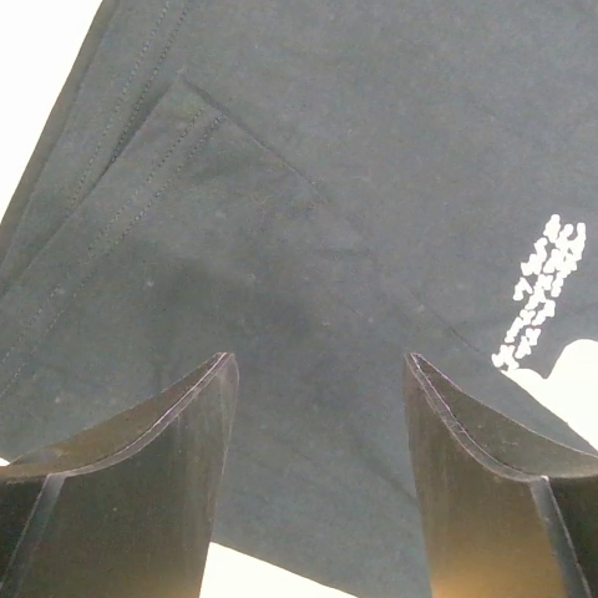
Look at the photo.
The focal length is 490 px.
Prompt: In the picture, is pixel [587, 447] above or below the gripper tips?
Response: below

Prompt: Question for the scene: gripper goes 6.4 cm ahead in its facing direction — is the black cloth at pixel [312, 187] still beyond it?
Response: yes

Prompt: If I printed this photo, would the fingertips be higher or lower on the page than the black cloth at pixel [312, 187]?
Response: lower

